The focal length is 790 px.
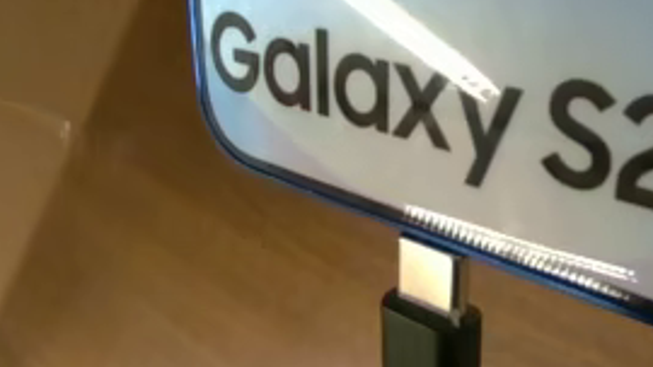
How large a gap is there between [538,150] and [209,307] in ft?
1.927

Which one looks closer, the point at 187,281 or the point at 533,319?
the point at 533,319

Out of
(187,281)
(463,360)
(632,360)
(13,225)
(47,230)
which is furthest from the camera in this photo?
(13,225)

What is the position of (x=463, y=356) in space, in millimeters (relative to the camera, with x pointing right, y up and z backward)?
(15, -19, -84)

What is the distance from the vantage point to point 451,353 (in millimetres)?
83

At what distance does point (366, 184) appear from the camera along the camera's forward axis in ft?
0.268

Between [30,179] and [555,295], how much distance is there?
648 millimetres

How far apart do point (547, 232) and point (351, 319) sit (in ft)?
1.555

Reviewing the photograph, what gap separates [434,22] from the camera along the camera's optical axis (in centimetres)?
7.1

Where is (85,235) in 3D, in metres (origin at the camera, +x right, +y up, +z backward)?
(-0.225, -0.050, -0.786)

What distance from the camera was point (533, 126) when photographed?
66 millimetres

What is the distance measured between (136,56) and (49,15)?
0.109 meters

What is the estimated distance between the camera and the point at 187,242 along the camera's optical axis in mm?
679

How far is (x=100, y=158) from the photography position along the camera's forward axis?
814mm

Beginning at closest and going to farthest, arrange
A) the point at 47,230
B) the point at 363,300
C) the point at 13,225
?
1. the point at 363,300
2. the point at 47,230
3. the point at 13,225

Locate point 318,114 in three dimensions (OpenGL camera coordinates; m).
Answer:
(-0.001, 0.007, -0.084)

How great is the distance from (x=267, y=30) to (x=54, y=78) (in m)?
0.849

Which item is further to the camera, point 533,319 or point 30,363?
point 30,363

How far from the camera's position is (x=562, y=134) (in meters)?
0.064

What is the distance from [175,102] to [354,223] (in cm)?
27.3

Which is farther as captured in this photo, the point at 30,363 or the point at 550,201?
the point at 30,363

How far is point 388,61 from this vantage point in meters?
0.075

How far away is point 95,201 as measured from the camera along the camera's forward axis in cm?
79.4
